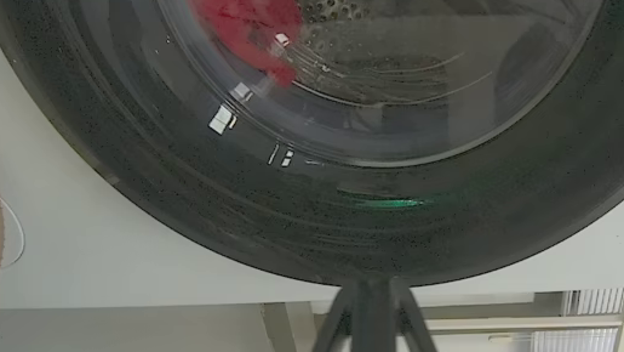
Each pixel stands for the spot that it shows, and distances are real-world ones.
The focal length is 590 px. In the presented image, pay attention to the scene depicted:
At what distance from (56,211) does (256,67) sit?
8.47 inches

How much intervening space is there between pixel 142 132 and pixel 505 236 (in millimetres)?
277

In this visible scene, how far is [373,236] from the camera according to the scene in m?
0.461

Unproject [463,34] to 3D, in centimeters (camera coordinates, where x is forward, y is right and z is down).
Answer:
(45.4, 11.7, -10.8)

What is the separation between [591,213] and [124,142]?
1.109ft

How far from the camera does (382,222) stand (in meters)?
0.458

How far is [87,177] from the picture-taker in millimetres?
514

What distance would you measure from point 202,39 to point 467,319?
156.1 centimetres

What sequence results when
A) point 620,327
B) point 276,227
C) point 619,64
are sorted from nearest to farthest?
point 619,64
point 276,227
point 620,327

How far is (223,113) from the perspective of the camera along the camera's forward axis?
1.499 ft

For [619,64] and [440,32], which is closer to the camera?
[619,64]

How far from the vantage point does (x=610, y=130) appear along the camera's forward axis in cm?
39.1

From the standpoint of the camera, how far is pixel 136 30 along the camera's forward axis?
432mm

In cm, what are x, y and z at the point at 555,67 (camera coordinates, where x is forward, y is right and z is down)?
(40.3, 17.1, -7.7)

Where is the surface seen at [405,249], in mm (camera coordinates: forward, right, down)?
(460, 75, 58)

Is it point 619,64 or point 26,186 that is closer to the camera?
point 619,64

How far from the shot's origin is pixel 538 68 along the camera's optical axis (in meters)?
0.412

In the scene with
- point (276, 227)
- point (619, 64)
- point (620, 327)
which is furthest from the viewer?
point (620, 327)

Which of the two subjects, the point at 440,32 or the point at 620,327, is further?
the point at 620,327

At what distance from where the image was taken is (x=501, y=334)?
1.799m

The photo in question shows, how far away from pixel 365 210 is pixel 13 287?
0.359 meters

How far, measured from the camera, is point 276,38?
0.524m

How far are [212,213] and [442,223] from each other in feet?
0.578
